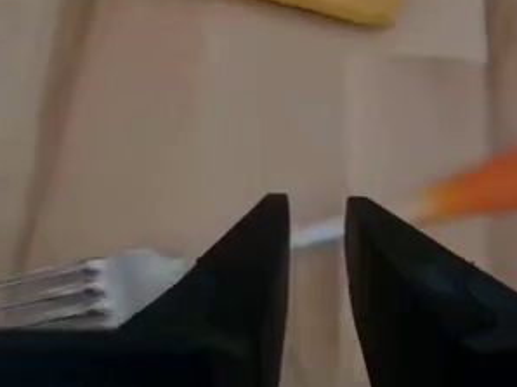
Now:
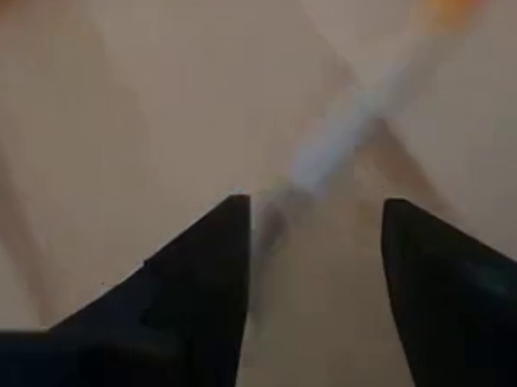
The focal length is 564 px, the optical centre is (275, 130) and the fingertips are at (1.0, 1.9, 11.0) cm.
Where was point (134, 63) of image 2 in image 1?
[212, 88]
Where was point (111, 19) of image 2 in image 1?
[218, 48]
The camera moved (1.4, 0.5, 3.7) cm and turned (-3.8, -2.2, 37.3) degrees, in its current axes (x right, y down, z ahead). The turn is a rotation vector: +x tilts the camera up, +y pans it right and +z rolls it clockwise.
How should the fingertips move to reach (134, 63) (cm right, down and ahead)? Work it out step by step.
Same point in image 1: (212, 88)
Lens distortion: small
Corrected for the turn = (212, 88) rotated by (3.8, 2.2, -37.3) degrees = (208, 93)
Disparity in x = 208 - 134 = 74 px
Pixels from centre = 208 - 275 = -67 px
Depth = (focal length * move right - pixels from centre * move ahead) / disparity = (564 * 1.4 - (-67) * 3.7) / 74 = (789.6 - (-247.9)) / 74 = 1037.5 / 74 = 14.0 cm
Right of the camera = (x - centre x) * depth / focal length = (134 - 275) * 14.0 / 564 = -3.5 cm
Down from the camera = (y - centre y) * depth / focal length = (63 - 130) * 14.0 / 564 = -1.7 cm
From the fingertips = (right, down, depth) - fingertips = (-3.5, -1.7, 14.0) - (1.0, 1.9, 11.0) = (-4.5, -3.6, 3.0) cm
Between the fingers? no
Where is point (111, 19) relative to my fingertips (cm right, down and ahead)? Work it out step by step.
Same point in image 1: (218, 48)
Lens distortion: small
Corrected for the turn = (218, 48) rotated by (3.8, 2.2, -37.3) degrees = (188, 57)
Disparity in x = 188 - 111 = 77 px
Pixels from centre = 188 - 275 = -87 px
Depth = (focal length * move right - pixels from centre * move ahead) / disparity = (564 * 1.4 - (-87) * 3.7) / 77 = (789.6 - (-321.9)) / 77 = 1111.5 / 77 = 14.4 cm
Right of the camera = (x - centre x) * depth / focal length = (111 - 275) * 14.4 / 564 = -4.2 cm
Down from the camera = (y - centre y) * depth / focal length = (19 - 130) * 14.4 / 564 = -2.8 cm
From the fingertips = (right, down, depth) - fingertips = (-4.2, -2.8, 14.4) - (1.0, 1.9, 11.0) = (-5.2, -4.7, 3.4) cm
Between the fingers? no
